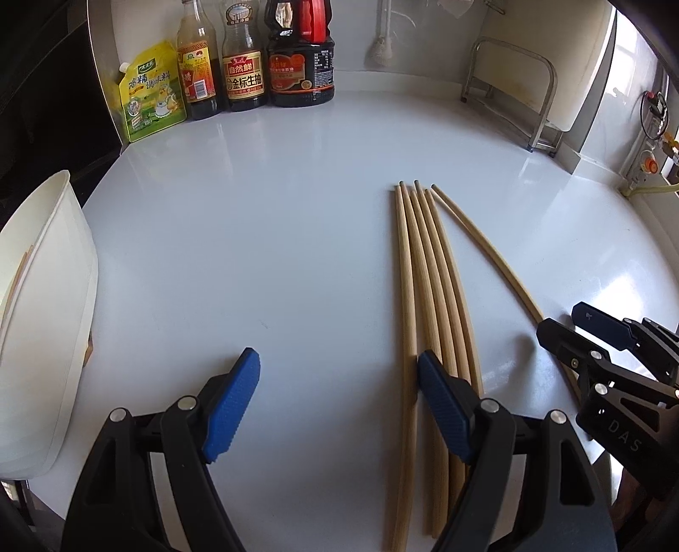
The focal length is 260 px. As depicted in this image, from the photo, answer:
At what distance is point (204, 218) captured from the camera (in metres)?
0.180

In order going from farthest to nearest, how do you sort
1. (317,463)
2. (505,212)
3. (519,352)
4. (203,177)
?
(203,177), (505,212), (519,352), (317,463)

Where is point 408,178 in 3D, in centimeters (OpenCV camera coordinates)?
(6.1, -9.3, 21.0)

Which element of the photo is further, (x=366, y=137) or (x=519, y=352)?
(x=366, y=137)

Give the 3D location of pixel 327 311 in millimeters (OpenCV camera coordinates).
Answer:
(-6, 14, 139)

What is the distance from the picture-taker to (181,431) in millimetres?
58

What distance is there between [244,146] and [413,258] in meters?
0.221

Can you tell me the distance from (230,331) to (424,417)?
10.9cm

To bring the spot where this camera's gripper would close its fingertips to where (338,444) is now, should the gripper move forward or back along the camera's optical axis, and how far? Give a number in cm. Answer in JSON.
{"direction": "back", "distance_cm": 2.9}

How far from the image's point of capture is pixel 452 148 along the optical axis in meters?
0.253

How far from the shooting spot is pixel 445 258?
0.521 feet

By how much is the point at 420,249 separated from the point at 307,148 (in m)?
0.162

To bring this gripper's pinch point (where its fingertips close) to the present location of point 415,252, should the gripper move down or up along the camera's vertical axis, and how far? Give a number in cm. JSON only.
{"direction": "up", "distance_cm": 5.5}

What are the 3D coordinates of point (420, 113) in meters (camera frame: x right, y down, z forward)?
(0.124, -0.260, 0.318)

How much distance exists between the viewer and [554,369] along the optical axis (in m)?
0.116

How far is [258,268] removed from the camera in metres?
0.154

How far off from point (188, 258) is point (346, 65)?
0.433m

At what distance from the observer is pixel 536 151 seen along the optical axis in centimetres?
29.5

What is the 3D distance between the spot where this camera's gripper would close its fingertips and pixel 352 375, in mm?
16

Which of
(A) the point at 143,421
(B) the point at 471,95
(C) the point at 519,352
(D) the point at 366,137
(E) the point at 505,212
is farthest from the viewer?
(B) the point at 471,95

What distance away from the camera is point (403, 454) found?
9.8 centimetres

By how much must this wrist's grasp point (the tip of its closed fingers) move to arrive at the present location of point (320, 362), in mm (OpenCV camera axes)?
(-9, 4, -7)

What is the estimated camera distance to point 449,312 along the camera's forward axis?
0.135 metres

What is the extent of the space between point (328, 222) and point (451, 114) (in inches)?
13.46

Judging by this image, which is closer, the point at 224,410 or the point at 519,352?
the point at 224,410

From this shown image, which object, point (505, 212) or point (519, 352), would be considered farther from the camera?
point (505, 212)

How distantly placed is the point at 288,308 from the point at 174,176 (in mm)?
212
